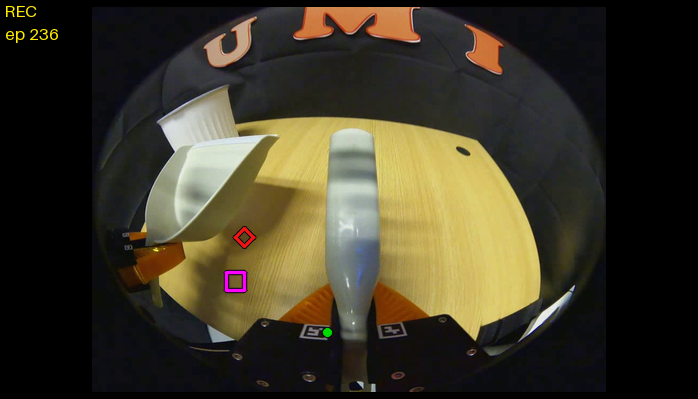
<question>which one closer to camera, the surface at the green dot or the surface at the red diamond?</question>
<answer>the surface at the green dot</answer>
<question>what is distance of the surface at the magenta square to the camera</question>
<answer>14.8cm</answer>
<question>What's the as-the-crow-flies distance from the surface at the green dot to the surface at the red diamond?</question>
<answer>17.6cm</answer>
